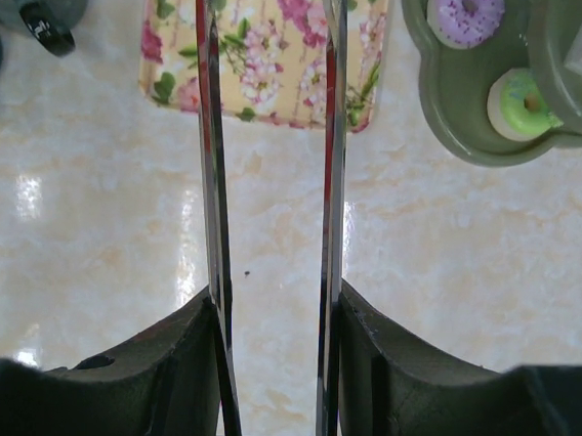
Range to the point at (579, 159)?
42.4 cm
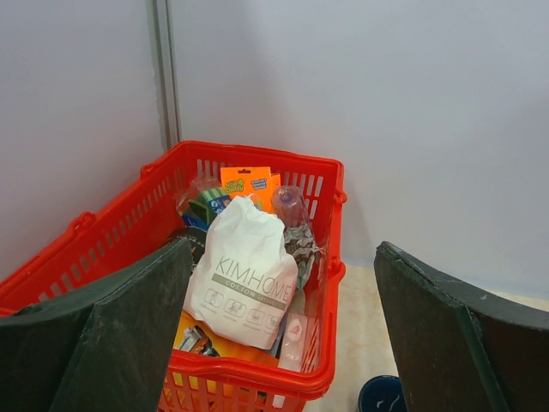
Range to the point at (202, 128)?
66.9 cm
